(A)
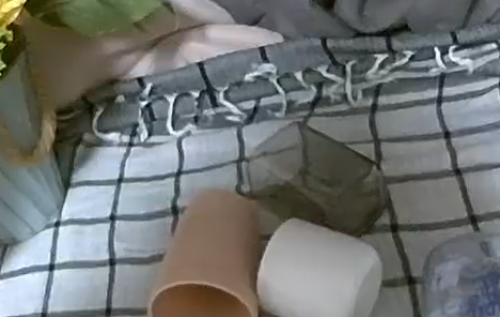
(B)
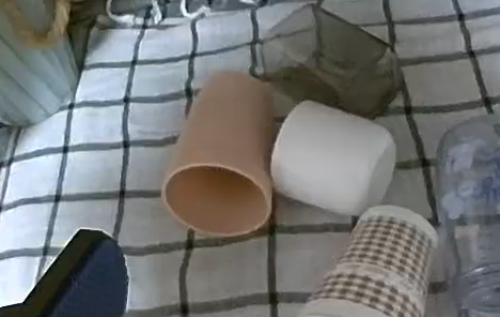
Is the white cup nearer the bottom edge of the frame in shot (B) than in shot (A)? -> No
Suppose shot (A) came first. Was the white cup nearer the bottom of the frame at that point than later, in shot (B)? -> Yes
